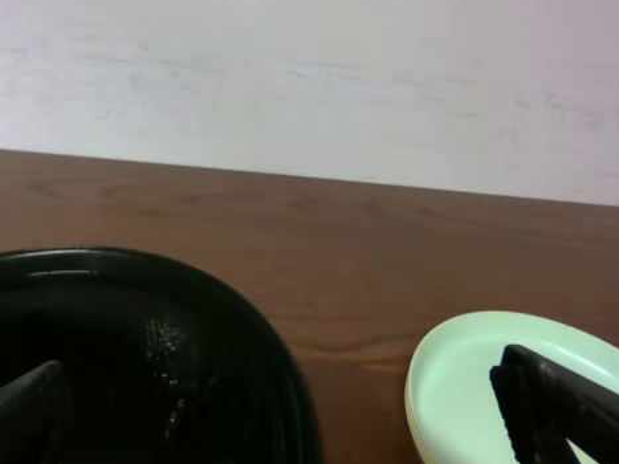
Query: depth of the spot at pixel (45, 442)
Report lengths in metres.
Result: 0.082m
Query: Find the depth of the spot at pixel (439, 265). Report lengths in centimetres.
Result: 49.7cm
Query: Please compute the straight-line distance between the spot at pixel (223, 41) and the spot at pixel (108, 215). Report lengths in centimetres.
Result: 26.2cm
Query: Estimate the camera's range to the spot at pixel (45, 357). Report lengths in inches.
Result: 11.7in
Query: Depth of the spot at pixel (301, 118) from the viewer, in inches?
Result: 23.4in
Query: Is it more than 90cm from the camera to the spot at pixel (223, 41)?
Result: no
